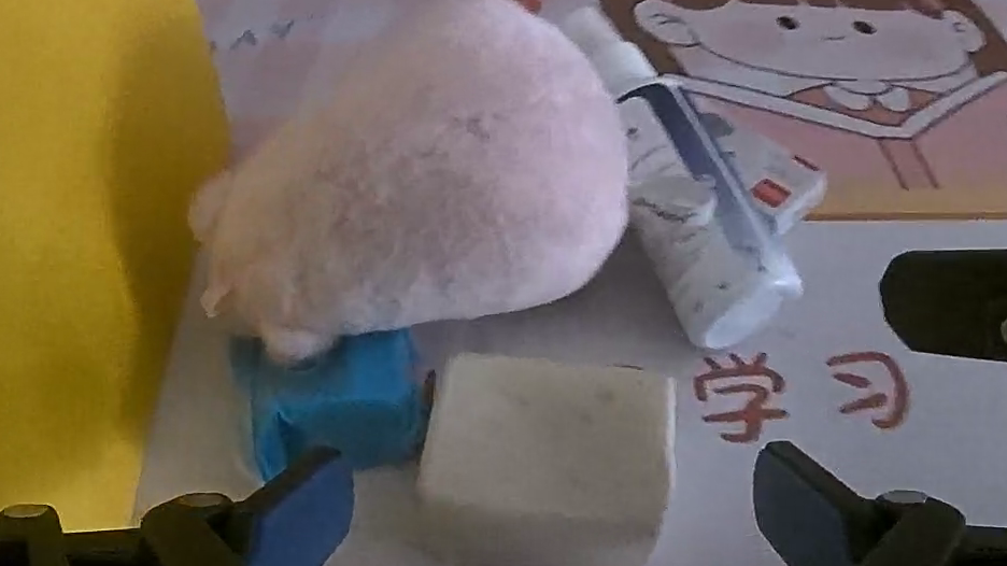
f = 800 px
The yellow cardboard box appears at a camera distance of 0.129 m.
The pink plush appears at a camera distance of 0.165 m.
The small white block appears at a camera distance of 0.162 m.
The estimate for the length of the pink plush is 0.100 m.
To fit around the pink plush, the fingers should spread 0.061 m.
